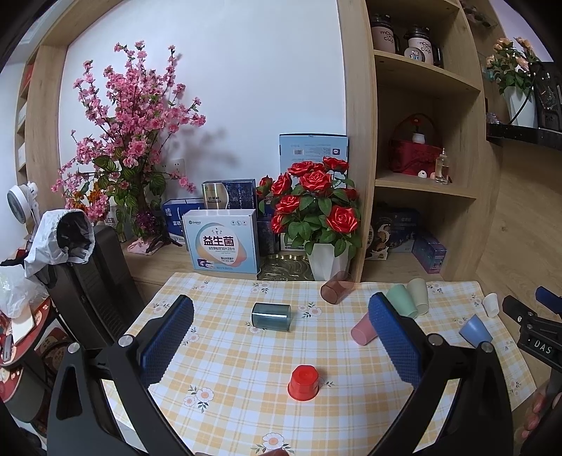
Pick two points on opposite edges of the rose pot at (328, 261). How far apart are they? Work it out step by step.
Actual size ≈ 12.9 cm
Edges: (309, 262), (348, 263)
Size in the image = √((348 - 309)² + (263 - 262)²) = 39 px
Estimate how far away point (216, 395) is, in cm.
34.3
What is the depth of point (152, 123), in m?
0.623
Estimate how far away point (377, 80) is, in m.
0.599
